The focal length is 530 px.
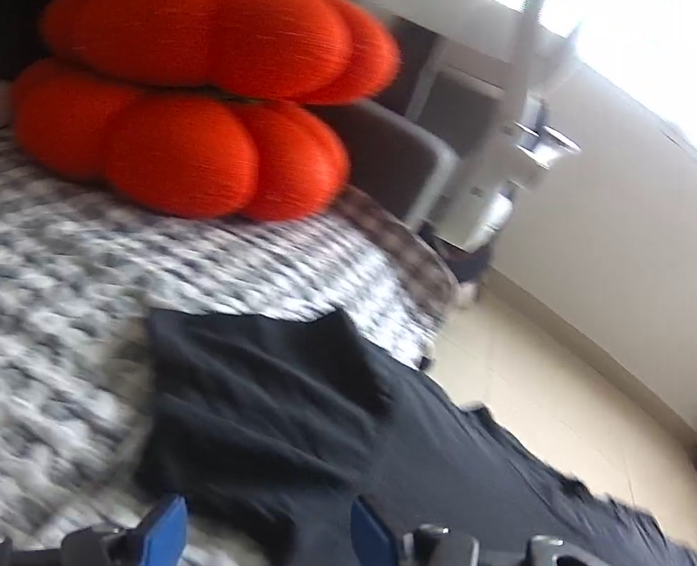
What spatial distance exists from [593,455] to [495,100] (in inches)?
42.03

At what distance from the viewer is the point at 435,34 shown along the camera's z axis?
0.78 metres

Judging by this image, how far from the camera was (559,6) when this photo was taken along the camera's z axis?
27.73 inches

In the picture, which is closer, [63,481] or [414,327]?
[63,481]

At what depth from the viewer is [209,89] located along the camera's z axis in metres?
0.45

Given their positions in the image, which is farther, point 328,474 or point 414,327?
point 414,327

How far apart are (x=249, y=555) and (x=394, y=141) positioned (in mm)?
555

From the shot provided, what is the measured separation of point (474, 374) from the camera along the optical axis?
4.493 ft

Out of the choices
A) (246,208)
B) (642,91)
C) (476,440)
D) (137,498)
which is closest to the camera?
(137,498)

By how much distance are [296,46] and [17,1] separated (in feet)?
1.04

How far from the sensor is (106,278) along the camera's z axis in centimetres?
30.1

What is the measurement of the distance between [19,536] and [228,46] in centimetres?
36.8

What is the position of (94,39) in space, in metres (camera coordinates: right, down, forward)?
(-0.197, -0.213, 0.369)

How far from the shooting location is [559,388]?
5.377ft

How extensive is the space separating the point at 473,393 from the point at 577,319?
1.00 m

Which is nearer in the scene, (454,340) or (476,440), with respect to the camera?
(476,440)

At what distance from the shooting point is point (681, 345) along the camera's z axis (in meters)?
1.91

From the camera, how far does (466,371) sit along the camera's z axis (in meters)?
1.36

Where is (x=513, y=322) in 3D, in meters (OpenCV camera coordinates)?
(0.621, 0.127, 1.920)

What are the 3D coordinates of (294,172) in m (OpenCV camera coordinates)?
(-0.046, -0.099, 0.466)

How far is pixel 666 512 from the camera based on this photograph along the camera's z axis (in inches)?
52.63

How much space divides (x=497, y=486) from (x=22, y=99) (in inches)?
19.32

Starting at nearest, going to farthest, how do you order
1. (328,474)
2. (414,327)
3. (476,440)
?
1. (328,474)
2. (476,440)
3. (414,327)
